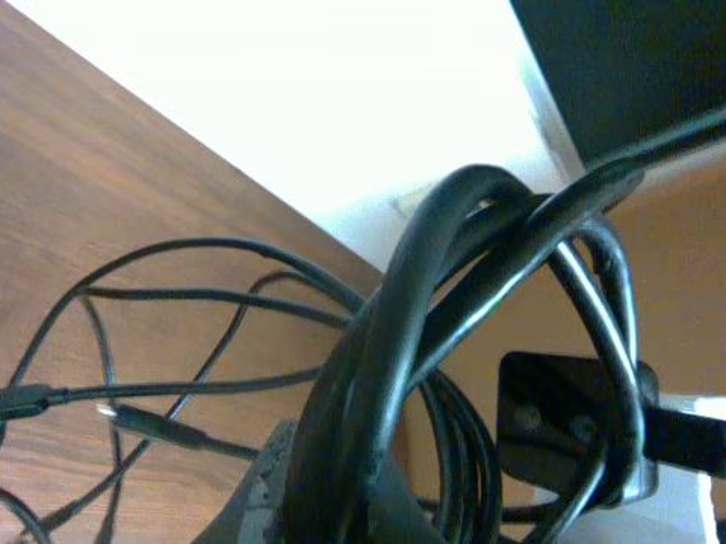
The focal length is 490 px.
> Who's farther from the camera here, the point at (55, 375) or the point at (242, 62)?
The point at (242, 62)
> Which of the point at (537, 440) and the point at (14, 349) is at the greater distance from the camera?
The point at (14, 349)
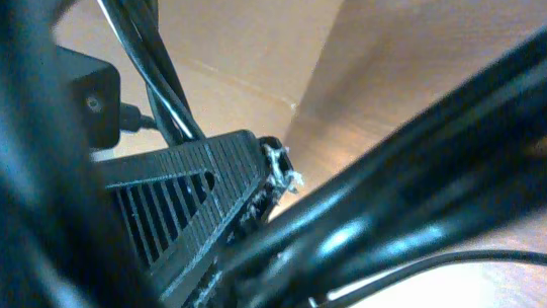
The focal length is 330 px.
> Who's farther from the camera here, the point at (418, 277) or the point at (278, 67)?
The point at (278, 67)
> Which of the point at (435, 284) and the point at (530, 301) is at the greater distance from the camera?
The point at (435, 284)
